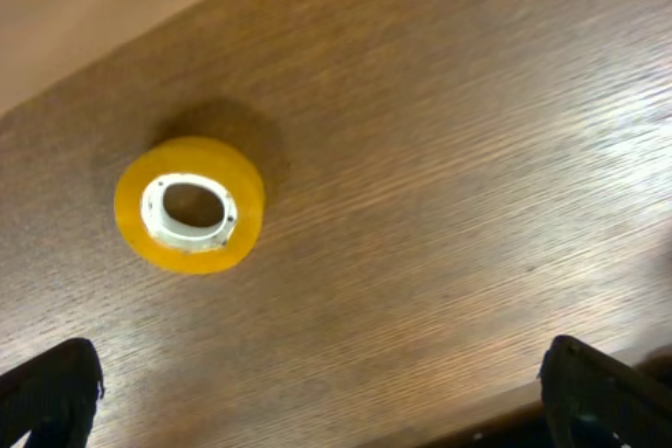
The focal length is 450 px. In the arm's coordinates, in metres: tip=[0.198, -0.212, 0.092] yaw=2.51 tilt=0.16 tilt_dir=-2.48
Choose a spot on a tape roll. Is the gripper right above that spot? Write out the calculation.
Tape roll: pixel (194, 160)
Where the gripper would land: (312, 208)
Offset right in the picture ≈ -0.046 m
Offset up in the picture ≈ 0.025 m
Picture right, in the arm's axes = (cos(yaw), sin(yaw)) = (cos(2.51), sin(2.51)) = (-0.807, 0.590)
Picture up, in the arm's axes = (-sin(yaw), cos(yaw)) = (-0.590, -0.807)
Move = offset right · picture right + offset up · picture up = -0.046 · (-0.807, 0.590) + 0.025 · (-0.590, -0.807) = (0.022, -0.047) m
Goal = tip + move = (0.198, -0.212) + (0.022, -0.047) = (0.220, -0.259) m
Distance to move = √(0.022² + (-0.047)²) = 0.052 m
Lined up (within 0.02 m)? 0.052 ≥ 0.02, so no
